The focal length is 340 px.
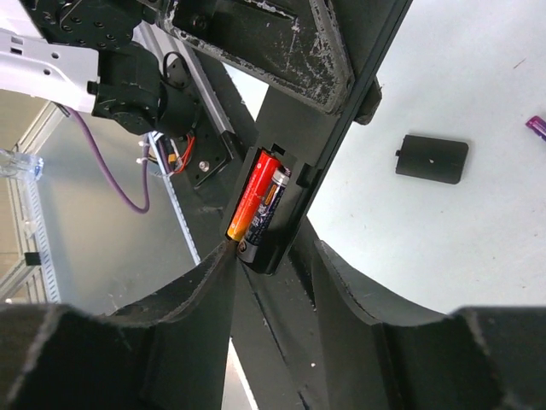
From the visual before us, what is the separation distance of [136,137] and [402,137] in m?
0.421

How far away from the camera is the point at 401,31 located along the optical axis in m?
0.335

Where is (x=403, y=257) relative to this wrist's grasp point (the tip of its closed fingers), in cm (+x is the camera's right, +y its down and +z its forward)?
(12.1, 3.1, 16.5)

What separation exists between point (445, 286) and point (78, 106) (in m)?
0.400

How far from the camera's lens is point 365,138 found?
34.5 centimetres

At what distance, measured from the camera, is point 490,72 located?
29.0 centimetres

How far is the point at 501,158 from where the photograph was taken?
0.279m

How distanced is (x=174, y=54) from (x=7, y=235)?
0.634 meters

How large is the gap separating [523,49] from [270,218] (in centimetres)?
28.7

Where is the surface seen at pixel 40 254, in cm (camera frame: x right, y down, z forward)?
(-49.0, 9.7, 68.4)

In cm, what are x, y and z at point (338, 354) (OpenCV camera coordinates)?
(1.7, 4.0, 9.0)

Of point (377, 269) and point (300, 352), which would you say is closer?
point (377, 269)

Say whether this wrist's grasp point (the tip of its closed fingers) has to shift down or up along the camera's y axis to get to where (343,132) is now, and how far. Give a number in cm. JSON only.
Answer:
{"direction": "up", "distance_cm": 4.4}

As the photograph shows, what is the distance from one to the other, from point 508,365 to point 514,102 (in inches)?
12.70

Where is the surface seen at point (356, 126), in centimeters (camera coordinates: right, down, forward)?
(8.4, -8.5, 35.2)

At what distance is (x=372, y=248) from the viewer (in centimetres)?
33.1

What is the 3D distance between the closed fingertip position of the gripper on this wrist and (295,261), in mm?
231

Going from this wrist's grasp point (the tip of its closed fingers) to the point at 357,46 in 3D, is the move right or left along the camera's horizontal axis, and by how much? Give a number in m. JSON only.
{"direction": "right", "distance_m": 0.028}

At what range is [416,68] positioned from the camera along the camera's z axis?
324 millimetres

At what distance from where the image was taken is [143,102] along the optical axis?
14.15 inches

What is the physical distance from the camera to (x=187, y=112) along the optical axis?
428 mm

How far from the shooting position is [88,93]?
12.96 inches

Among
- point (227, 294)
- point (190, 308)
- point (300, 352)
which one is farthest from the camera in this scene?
point (300, 352)

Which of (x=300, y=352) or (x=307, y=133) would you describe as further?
(x=300, y=352)

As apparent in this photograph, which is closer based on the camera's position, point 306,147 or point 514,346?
point 514,346

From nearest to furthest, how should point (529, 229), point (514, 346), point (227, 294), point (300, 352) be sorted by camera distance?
1. point (514, 346)
2. point (227, 294)
3. point (529, 229)
4. point (300, 352)

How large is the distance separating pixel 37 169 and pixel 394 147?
2.445ft
